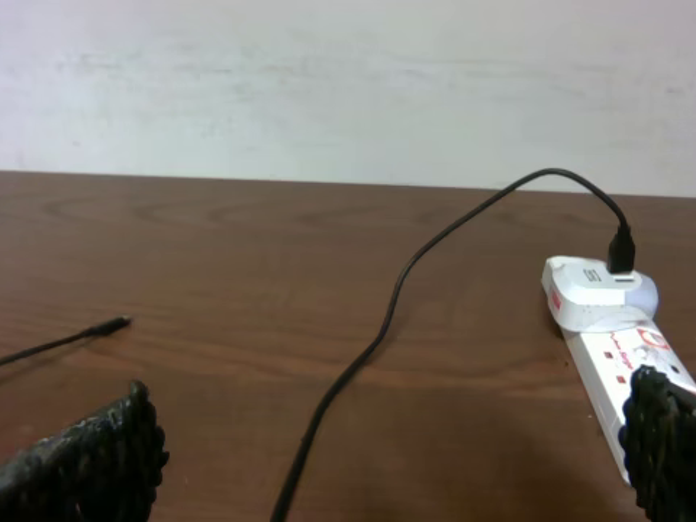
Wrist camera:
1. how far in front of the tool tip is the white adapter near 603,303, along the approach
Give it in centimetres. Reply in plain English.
21.0 cm more.
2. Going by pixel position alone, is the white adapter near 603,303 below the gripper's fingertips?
No.
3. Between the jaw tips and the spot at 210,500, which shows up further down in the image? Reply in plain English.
The spot at 210,500 is further down in the image.
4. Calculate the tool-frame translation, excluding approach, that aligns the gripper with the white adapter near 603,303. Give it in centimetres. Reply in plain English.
It's 15.2 cm to the right and 9.1 cm down in the gripper's frame.
